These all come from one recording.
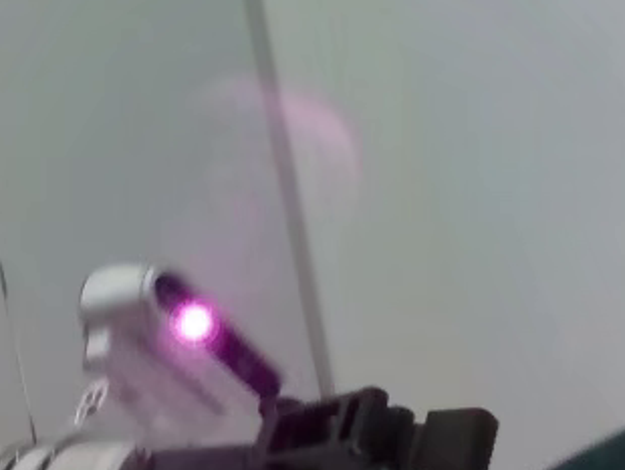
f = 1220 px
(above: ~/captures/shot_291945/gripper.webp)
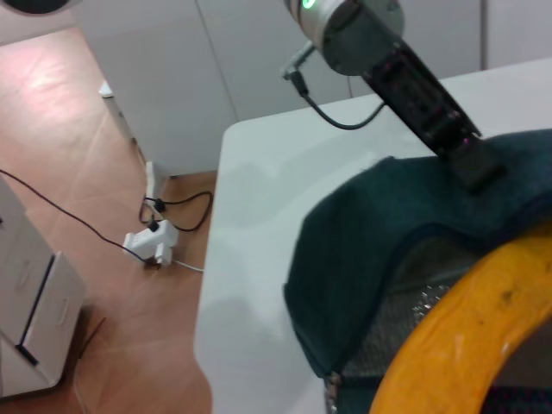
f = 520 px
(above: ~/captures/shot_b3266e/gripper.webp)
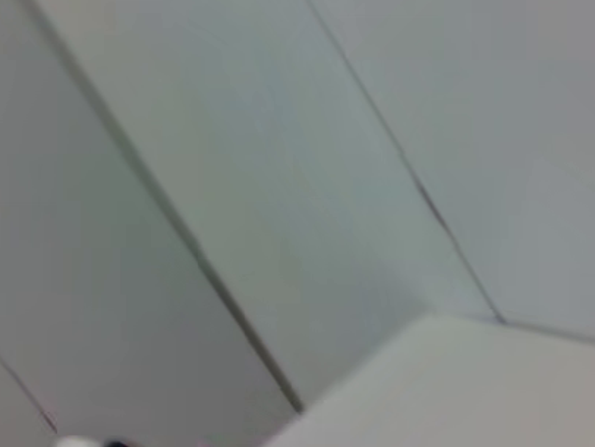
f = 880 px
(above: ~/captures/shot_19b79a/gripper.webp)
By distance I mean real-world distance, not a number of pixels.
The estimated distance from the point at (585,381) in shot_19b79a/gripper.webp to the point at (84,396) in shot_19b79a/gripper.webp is 0.97 m.
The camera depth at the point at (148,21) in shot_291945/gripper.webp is 1.45 m.
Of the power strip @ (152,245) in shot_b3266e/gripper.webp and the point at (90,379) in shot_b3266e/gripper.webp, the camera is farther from the power strip @ (152,245) in shot_b3266e/gripper.webp.
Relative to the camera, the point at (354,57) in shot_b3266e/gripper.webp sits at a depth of 0.37 m.
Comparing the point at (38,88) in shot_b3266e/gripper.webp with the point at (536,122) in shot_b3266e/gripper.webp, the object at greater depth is the point at (38,88) in shot_b3266e/gripper.webp.
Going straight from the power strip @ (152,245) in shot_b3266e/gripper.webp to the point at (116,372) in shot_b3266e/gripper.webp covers 0.40 m.
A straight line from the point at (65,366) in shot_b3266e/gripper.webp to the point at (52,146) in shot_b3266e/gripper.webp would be 1.27 m long.
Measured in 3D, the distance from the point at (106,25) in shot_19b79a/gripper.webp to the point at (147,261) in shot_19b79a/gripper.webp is 0.45 m.
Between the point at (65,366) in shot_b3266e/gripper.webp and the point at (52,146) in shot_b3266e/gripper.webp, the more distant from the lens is the point at (52,146) in shot_b3266e/gripper.webp.
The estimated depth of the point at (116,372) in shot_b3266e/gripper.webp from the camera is 1.37 m.
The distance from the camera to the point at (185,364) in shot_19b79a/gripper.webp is 1.50 m.
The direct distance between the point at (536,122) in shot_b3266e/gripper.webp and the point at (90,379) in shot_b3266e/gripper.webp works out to 1.22 m.
